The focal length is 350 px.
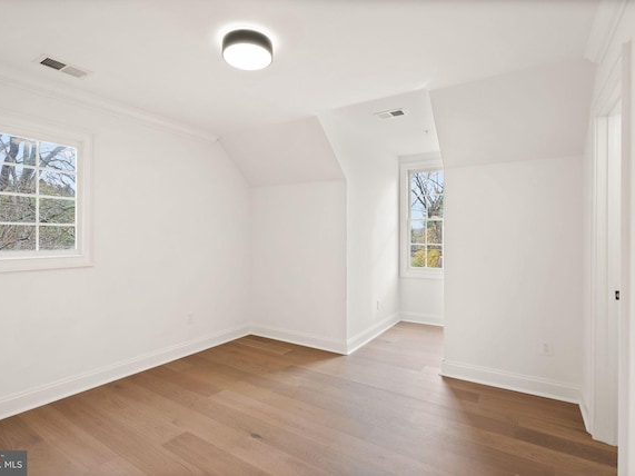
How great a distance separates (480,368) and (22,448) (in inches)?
140

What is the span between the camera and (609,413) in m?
2.29

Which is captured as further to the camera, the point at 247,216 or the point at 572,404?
the point at 247,216

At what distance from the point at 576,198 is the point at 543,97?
0.89 m

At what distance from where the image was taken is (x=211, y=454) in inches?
83.9

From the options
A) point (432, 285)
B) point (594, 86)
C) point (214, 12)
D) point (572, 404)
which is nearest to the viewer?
point (214, 12)

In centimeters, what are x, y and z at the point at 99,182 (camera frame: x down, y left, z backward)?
(-50, 197, -307)

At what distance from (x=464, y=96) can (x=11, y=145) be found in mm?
3541

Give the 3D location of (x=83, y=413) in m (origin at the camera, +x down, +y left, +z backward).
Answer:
(1.33, 1.78, -2.57)

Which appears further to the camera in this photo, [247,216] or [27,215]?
[247,216]

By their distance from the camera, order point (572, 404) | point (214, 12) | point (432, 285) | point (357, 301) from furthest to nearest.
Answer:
1. point (432, 285)
2. point (357, 301)
3. point (572, 404)
4. point (214, 12)

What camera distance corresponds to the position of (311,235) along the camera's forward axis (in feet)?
14.0

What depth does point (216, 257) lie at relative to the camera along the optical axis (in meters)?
4.25

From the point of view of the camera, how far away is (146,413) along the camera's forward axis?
8.53 ft

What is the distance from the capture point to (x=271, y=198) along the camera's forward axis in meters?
4.58

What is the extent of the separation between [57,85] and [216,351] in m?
2.99

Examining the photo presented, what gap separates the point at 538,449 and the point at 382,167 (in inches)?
142

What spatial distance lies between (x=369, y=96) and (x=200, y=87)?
142 centimetres

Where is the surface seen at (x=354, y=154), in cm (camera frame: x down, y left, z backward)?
(-101, -44, -419)

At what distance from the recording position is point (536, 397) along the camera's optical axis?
9.68 ft

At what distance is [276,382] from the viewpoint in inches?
126

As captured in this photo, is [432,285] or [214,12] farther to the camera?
[432,285]

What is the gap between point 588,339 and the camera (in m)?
2.51
